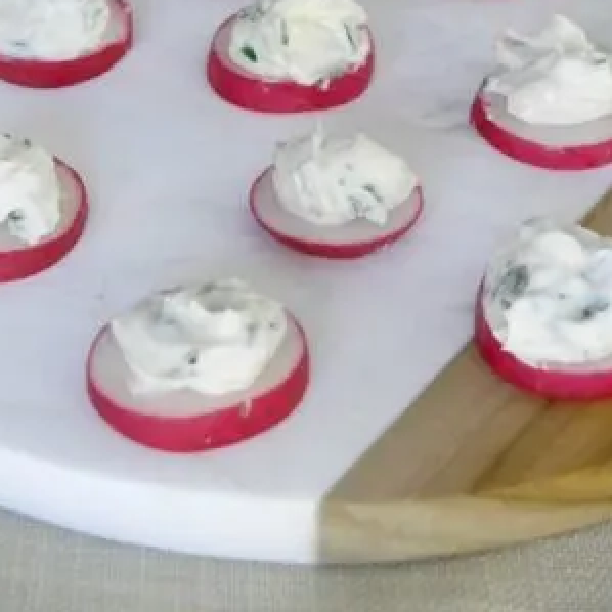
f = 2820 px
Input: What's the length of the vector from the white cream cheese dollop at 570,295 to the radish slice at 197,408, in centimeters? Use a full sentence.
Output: Measured in 3D, the distance from the white cream cheese dollop at 570,295 to the radish slice at 197,408 is 5.9 centimeters.
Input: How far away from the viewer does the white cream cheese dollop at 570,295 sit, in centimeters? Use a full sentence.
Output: Seen from the camera, the white cream cheese dollop at 570,295 lies at a depth of 42.3 centimeters.
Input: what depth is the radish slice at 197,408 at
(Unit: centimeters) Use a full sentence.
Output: The distance from the camera to the radish slice at 197,408 is 41.1 centimeters.
